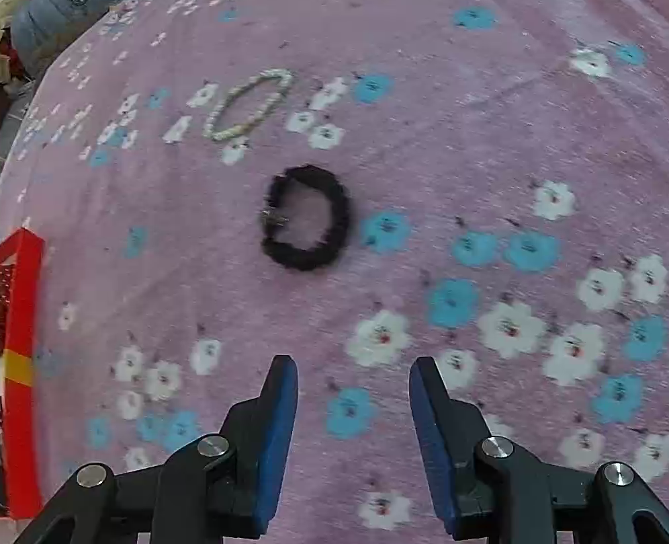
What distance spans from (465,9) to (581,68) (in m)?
0.094

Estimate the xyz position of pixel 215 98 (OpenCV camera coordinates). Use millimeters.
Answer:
(-93, -133, 290)

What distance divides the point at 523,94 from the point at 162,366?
0.250 m

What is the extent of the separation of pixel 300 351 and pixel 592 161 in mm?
165

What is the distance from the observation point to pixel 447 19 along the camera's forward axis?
0.751ft

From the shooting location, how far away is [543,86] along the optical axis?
0.607ft

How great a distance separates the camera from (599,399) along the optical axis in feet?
0.429

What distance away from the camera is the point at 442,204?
18.6 centimetres

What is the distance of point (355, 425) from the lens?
167 mm

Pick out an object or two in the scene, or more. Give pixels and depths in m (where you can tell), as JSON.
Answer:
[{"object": "fuzzy black ring-shaped hair tie", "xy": [306, 217]}, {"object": "pale beaded bracelet", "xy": [249, 105]}, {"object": "pink flowered fleece blanket", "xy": [493, 145], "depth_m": 0.185}]

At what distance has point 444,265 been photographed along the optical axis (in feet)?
0.576

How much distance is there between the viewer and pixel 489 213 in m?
0.176

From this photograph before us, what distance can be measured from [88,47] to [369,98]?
575 millimetres

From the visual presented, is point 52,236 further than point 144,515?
Yes

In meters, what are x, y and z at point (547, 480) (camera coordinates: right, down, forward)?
(0.040, 0.040, 0.063)

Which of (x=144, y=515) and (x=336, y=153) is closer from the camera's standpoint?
(x=144, y=515)

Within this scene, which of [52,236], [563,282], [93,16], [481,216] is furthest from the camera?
[93,16]

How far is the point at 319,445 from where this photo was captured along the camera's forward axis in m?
0.169
